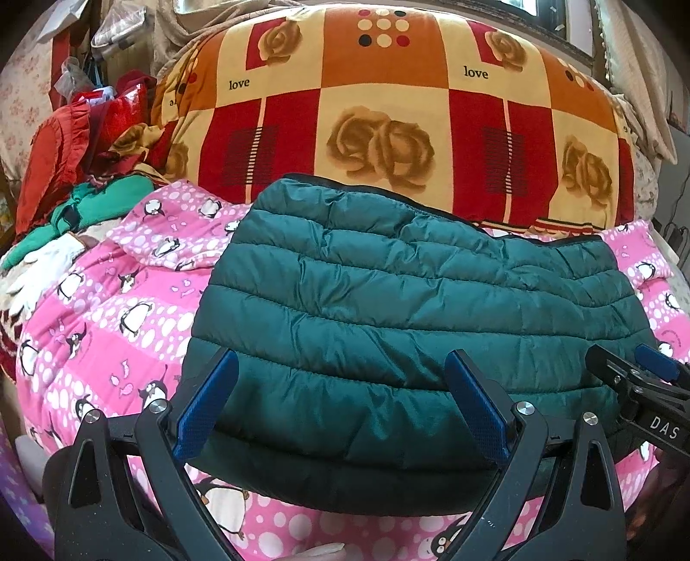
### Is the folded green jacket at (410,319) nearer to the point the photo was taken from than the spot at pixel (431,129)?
yep

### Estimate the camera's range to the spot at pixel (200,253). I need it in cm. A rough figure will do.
35

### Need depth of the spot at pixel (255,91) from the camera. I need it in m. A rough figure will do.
0.46

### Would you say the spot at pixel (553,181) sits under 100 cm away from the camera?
yep

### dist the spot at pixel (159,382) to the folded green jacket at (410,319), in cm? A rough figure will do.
23

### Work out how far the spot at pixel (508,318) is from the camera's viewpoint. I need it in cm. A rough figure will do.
15

